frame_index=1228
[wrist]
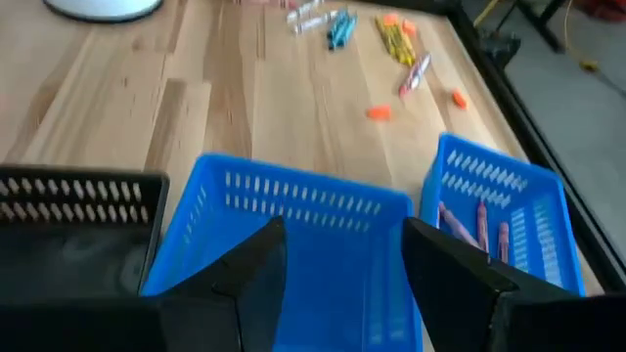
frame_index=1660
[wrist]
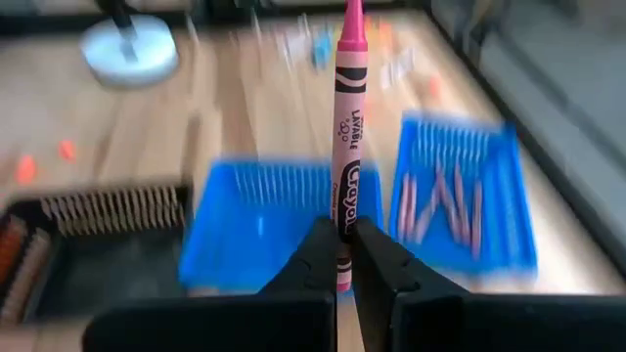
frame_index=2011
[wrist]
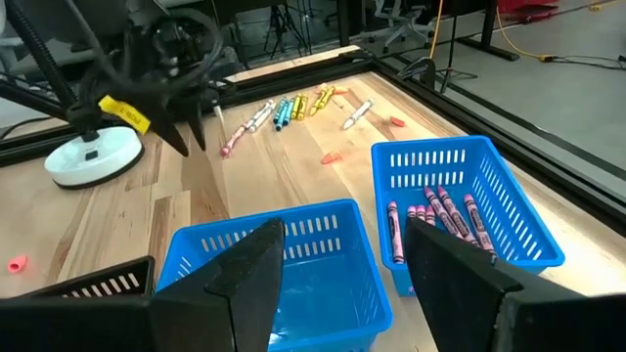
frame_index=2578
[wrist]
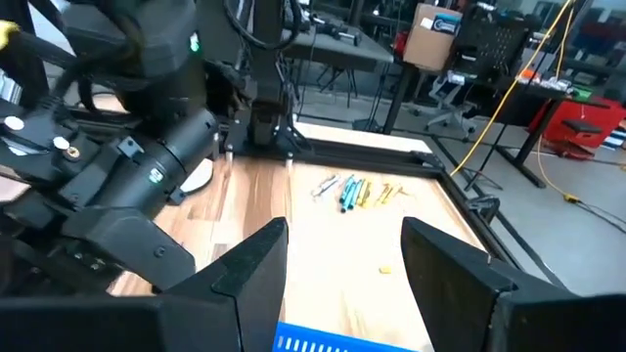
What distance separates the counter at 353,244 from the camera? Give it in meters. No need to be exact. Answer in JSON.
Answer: {"estimate_m": 0.45}
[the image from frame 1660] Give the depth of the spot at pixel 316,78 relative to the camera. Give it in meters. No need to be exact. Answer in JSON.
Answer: {"estimate_m": 0.46}
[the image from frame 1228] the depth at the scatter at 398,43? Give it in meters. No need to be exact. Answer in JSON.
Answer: {"estimate_m": 0.44}
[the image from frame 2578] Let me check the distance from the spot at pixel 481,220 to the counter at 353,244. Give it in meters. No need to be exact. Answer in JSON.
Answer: {"estimate_m": 0.24}
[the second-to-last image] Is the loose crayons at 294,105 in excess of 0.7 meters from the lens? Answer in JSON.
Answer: {"estimate": false}
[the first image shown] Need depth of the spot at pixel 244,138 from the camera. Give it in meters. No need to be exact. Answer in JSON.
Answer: {"estimate_m": 0.30}
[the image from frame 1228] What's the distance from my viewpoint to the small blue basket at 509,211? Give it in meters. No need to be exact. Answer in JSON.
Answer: {"estimate_m": 0.31}
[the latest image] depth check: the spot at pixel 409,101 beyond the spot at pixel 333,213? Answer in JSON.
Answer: {"estimate": true}
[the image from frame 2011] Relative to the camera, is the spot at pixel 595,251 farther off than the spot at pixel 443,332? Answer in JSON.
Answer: {"estimate": true}
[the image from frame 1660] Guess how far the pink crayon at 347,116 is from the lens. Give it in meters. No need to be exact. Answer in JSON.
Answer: {"estimate_m": 0.09}
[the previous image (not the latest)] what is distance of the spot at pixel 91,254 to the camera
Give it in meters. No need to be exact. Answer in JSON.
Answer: {"estimate_m": 0.33}
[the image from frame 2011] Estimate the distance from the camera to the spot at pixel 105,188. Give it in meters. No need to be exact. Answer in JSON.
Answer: {"estimate_m": 0.43}
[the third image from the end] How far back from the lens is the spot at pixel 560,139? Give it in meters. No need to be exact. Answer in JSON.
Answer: {"estimate_m": 1.58}
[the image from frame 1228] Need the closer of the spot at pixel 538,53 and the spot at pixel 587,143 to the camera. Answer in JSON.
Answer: {"estimate": "spot at pixel 587,143"}
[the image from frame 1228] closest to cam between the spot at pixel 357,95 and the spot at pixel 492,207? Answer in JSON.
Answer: {"estimate": "spot at pixel 492,207"}
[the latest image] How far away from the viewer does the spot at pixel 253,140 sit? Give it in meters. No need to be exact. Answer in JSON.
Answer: {"estimate_m": 0.58}
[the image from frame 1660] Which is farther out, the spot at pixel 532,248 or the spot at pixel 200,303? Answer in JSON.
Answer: {"estimate": "spot at pixel 532,248"}
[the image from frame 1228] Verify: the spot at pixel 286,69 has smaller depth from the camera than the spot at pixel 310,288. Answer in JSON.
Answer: {"estimate": false}
